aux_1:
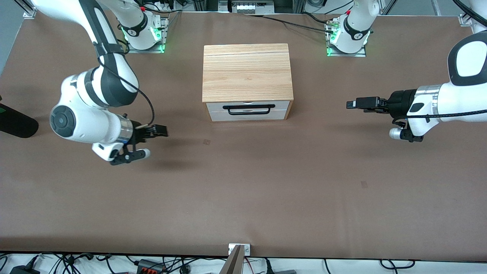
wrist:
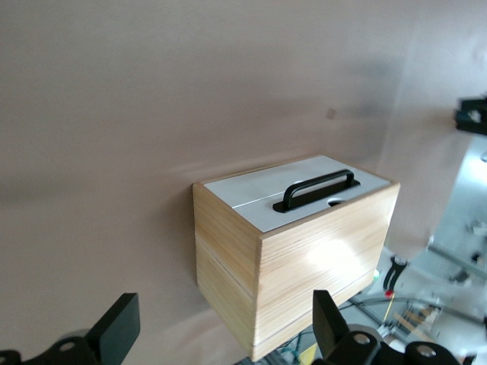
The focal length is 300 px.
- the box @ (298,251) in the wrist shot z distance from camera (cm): 44.8
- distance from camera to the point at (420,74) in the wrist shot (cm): 87.0
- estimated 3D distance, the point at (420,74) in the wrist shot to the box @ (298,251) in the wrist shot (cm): 74.5
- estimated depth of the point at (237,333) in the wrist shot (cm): 51.7
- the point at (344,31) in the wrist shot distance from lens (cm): 62.1
